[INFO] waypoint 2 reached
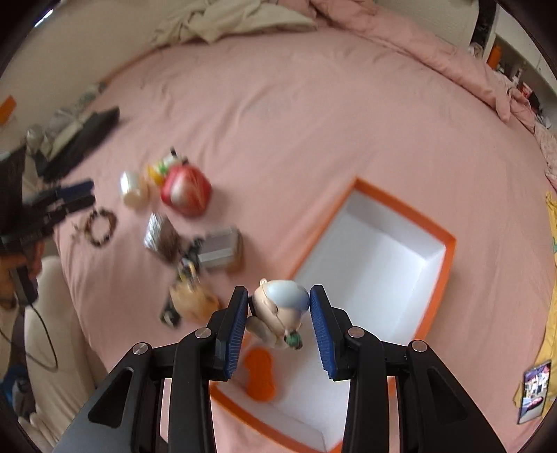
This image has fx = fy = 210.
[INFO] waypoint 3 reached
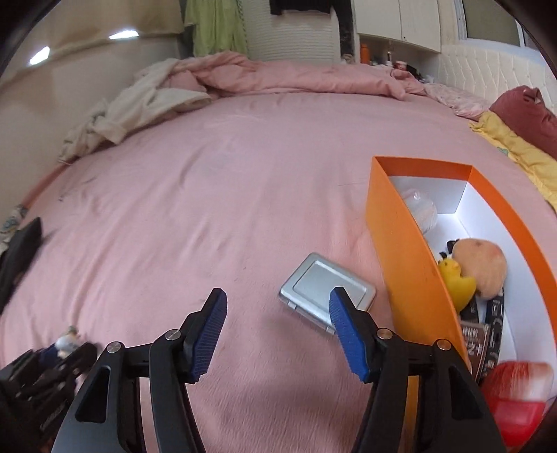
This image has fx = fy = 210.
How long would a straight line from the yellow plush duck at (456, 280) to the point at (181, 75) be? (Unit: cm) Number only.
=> 111.1
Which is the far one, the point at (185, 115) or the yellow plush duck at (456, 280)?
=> point at (185, 115)
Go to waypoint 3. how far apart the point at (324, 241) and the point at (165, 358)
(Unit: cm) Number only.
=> 15.3
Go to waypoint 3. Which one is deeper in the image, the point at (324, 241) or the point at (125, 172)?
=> point at (125, 172)
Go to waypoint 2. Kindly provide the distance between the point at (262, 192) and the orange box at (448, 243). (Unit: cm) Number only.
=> 22.6
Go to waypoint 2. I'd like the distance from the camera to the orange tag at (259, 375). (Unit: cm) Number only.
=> 18.4
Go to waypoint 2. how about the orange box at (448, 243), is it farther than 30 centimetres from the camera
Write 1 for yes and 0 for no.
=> 0
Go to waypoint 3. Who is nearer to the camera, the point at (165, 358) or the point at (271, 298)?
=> point at (165, 358)
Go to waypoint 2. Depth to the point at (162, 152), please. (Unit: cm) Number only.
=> 31.3
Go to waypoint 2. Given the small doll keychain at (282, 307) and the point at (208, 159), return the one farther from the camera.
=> point at (208, 159)
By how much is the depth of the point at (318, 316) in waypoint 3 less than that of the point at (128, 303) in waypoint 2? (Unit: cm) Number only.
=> 9.8
